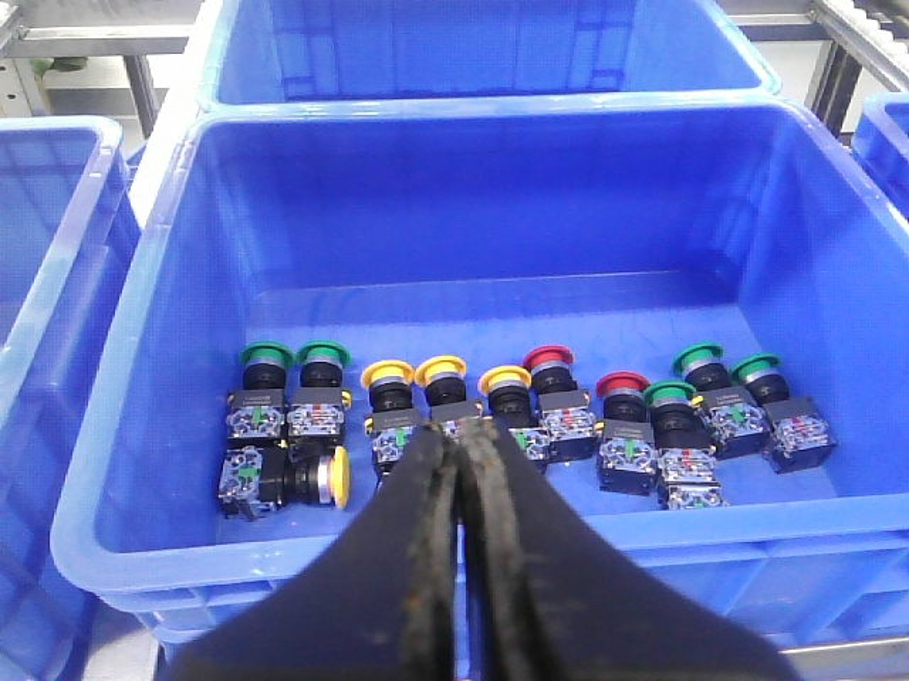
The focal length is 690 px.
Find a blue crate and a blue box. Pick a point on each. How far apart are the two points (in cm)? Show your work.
Blue crate: pixel (279, 50), depth ≈ 74.7 cm
Blue box: pixel (477, 230), depth ≈ 54.9 cm
Offset in the image plane ≈ 29.7 cm
Depth offset = 74.7 - 54.9 = 19.8 cm
Distance = √(offset in the image plane² + depth offset²) = √(29.7² + 19.8²) = 35.7 cm
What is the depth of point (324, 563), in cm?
7.3
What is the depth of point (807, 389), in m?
0.483
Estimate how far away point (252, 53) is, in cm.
63.3
